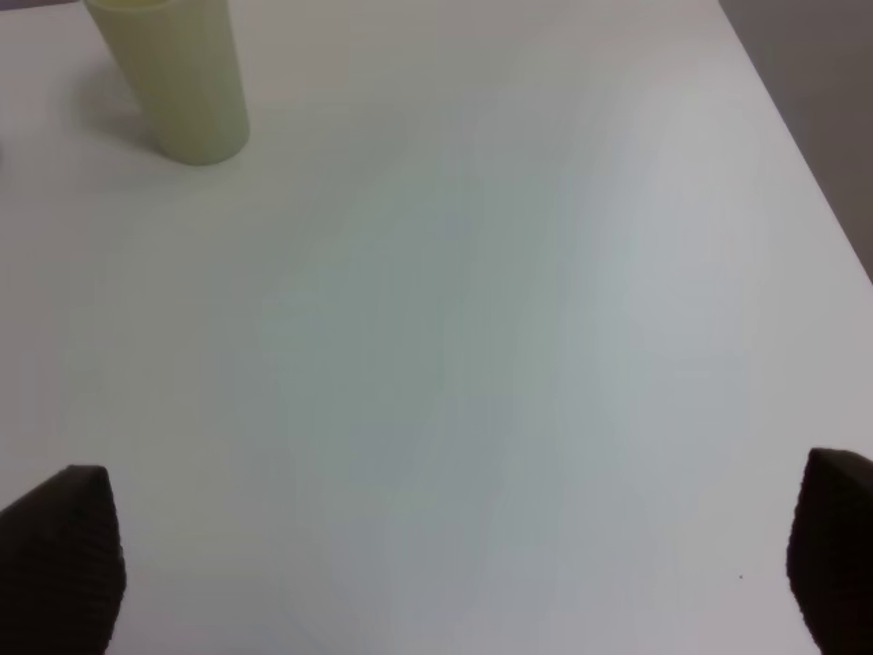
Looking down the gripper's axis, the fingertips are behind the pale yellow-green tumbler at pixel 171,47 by 35 cm.
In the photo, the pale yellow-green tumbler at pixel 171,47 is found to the left of the gripper.
